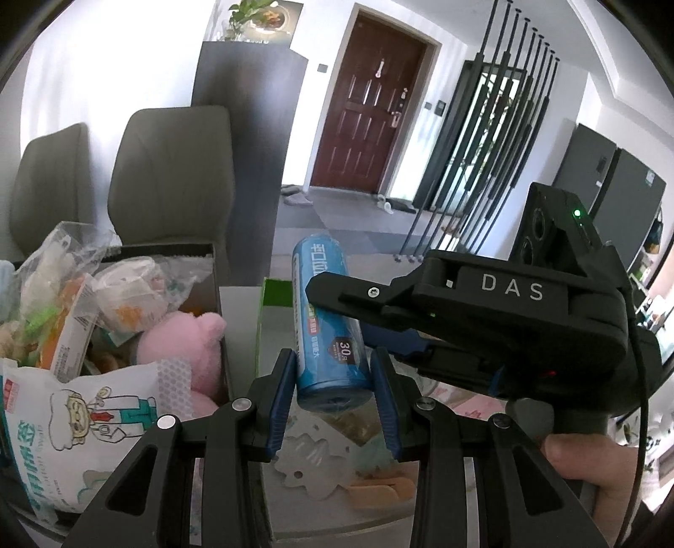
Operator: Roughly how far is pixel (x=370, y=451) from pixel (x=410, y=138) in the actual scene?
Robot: 2935 mm
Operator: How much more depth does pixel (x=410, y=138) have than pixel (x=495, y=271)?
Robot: I'd say 2345 mm.
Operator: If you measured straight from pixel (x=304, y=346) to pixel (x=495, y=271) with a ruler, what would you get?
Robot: 84 mm
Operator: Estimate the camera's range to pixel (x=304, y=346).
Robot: Close to 113 mm.
